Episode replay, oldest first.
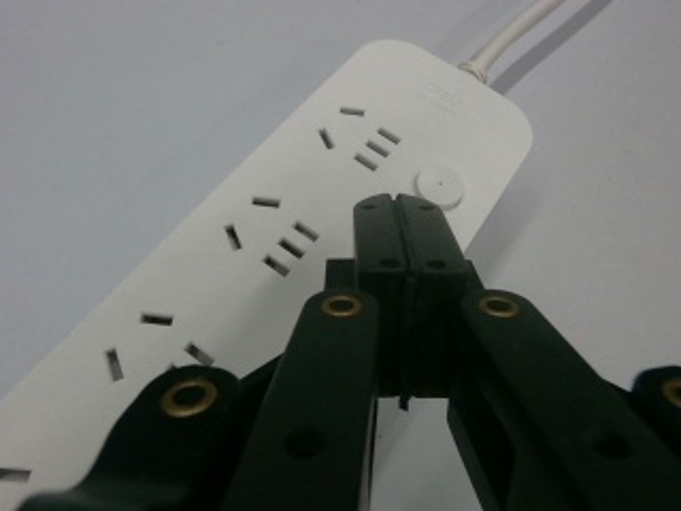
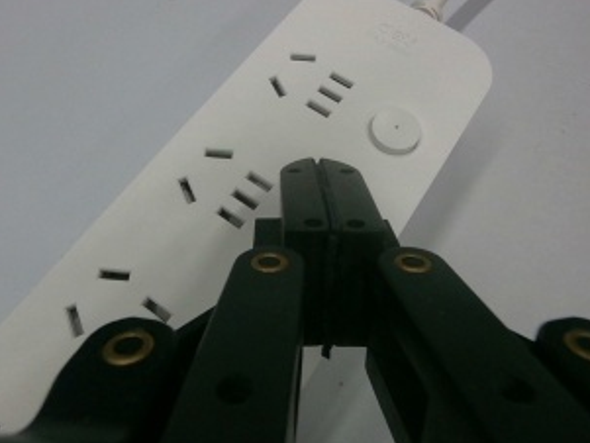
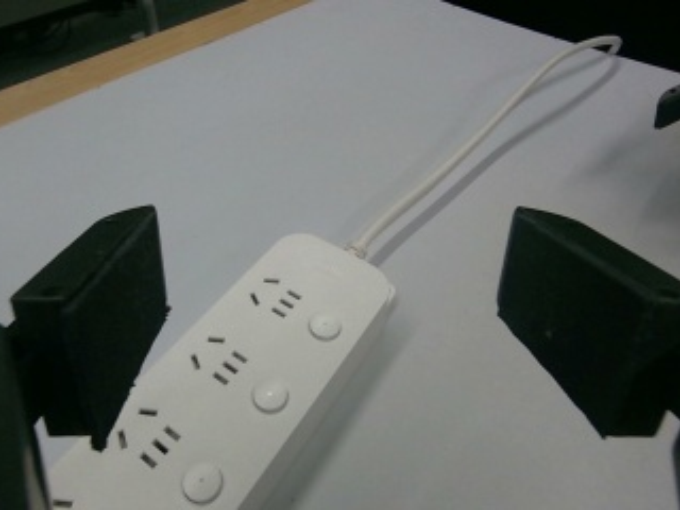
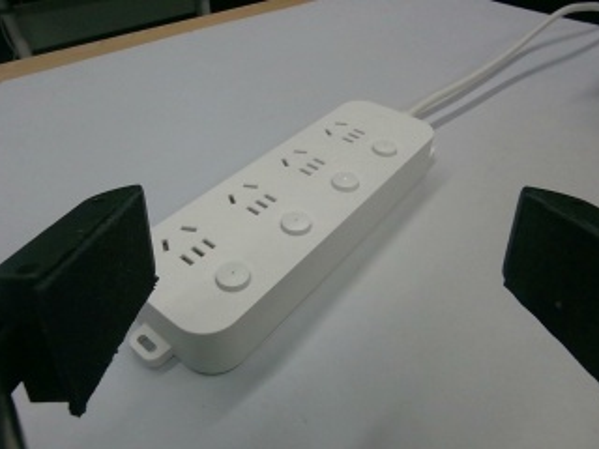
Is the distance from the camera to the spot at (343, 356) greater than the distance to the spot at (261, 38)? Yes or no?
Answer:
no
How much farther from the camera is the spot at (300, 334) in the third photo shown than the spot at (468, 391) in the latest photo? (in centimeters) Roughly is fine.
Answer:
5 cm
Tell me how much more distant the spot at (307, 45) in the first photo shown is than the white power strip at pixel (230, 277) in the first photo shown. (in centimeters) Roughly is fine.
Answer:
around 8 cm
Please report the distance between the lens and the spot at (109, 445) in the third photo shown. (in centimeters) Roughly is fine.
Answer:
around 17 cm
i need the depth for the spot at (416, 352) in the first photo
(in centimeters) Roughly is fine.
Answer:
around 9 cm
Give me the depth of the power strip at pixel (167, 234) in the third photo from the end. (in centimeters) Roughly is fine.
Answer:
around 11 cm
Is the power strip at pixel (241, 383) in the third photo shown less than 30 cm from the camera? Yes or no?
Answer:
yes
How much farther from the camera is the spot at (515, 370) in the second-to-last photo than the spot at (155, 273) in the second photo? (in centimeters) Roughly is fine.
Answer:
14 cm
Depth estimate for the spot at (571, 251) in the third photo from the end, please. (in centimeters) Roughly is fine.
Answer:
around 15 cm
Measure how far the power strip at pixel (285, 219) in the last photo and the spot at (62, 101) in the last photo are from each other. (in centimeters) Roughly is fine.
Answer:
around 28 cm
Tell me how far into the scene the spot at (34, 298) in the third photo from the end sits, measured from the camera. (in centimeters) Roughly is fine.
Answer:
around 10 cm
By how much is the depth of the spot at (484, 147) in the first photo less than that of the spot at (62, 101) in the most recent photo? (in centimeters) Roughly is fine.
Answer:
21 cm
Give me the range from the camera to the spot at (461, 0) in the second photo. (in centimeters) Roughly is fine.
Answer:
around 19 cm
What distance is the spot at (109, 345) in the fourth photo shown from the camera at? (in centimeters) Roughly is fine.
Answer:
around 8 cm
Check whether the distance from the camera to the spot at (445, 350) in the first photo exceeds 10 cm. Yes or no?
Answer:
no
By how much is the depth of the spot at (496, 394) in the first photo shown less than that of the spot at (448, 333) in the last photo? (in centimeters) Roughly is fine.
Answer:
12 cm
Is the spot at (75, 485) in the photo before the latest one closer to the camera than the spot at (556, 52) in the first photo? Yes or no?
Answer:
yes
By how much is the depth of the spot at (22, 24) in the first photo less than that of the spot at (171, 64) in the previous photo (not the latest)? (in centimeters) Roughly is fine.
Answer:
25 cm
